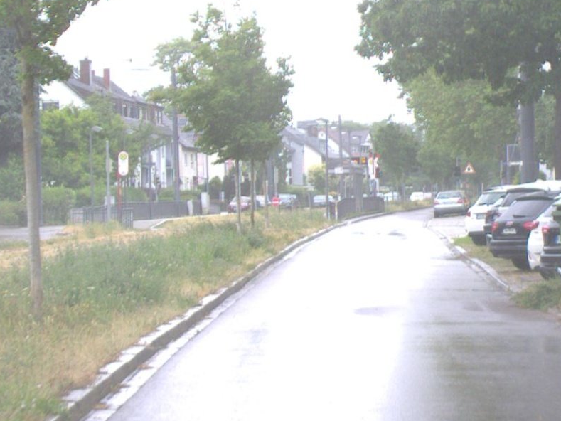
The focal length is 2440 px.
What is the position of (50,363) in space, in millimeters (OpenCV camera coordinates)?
(-1686, 1106, 17848)

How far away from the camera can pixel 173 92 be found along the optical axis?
5770 cm

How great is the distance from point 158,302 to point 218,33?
31.5 meters

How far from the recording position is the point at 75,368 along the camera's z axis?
17522 millimetres

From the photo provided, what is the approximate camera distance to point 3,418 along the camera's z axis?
44.4 feet

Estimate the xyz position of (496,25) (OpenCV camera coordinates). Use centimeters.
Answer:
(543, -462, 6102)

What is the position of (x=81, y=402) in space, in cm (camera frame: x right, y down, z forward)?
(-125, 120, 1534)

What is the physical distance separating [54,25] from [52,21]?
0.06m

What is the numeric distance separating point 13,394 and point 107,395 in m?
1.93

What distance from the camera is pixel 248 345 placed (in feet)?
76.4

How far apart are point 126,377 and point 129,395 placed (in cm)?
31

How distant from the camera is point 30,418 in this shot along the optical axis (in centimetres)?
1399

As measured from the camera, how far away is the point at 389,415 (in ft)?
51.8

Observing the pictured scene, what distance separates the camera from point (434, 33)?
56.2 m

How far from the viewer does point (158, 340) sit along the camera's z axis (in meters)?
21.7

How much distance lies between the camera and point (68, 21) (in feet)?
75.8
